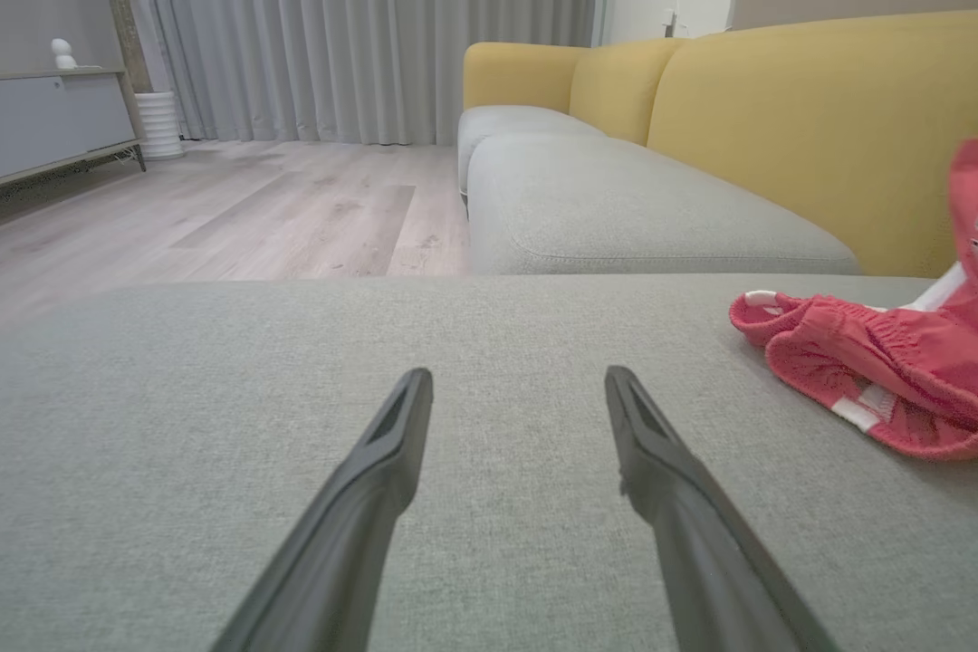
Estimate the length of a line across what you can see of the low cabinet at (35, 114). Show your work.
Real size ~ 37.5 cm
Endpoints: (33, 73), (40, 171)
Size in the image = sqrt((40 - 33)**2 + (171 - 73)**2) = 98 px
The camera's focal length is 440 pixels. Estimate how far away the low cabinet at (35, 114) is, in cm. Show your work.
Distance from the camera = focal length * real size / size in the image = 440 * 37.5 / 98 = 168.4 cm
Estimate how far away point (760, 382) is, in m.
0.26
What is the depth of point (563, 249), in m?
0.59
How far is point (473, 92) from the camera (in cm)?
251.5
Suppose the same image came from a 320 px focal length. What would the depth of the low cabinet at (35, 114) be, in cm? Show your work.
Distance from the camera = focal length * real size / size in the image = 320 * 37.5 / 98 = 122.4 cm
